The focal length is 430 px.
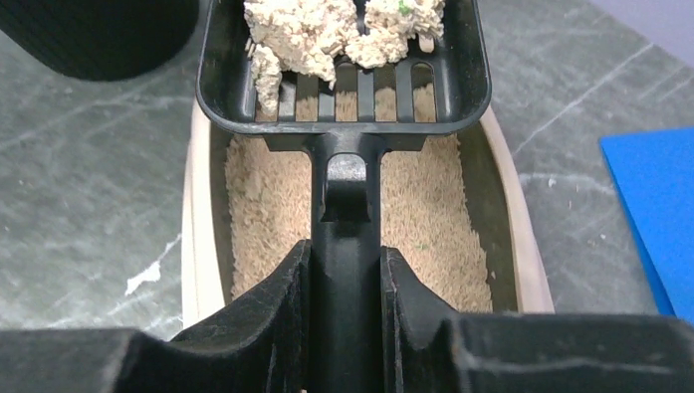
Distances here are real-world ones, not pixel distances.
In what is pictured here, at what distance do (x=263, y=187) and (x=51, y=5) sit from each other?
21.6 centimetres

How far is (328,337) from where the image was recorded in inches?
4.62

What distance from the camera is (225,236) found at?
0.391m

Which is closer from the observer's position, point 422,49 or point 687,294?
point 422,49

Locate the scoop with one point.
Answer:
(345, 113)

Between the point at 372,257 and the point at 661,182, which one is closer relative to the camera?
the point at 372,257

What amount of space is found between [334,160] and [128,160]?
0.370m

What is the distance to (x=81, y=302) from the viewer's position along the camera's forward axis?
386mm

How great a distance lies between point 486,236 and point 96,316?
1.170 ft

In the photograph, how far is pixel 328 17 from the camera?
176 millimetres

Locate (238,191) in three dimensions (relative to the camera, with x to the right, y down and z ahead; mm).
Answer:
(-102, -5, 413)

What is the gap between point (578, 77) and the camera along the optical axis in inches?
19.63

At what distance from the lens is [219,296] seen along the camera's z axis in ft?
0.980

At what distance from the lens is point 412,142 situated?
0.483ft

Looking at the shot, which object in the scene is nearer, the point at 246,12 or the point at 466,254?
the point at 246,12

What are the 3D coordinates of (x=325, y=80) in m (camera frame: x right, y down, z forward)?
(-0.009, -0.046, 0.173)

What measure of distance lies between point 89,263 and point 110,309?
0.048m

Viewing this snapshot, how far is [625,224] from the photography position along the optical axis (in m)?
0.442
